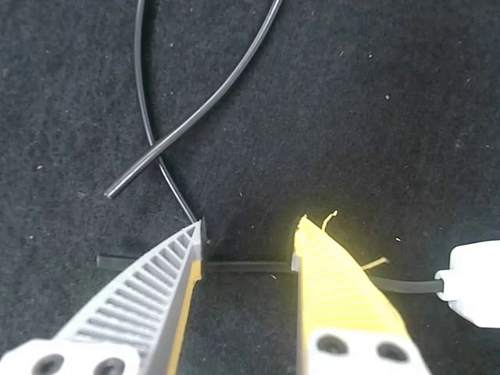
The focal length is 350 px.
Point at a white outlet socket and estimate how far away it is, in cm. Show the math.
Pixel: (476, 285)
Edges: (467, 244), (467, 319)
Span in the image = 319 - 244 = 75 px
Actual span ≈ 2.9 cm
Depth = focal length · actual span / span in the image = 350 · 2.9 / 75 = 13.5 cm
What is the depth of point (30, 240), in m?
0.140
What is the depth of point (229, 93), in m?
0.140
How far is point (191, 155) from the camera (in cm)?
14.0
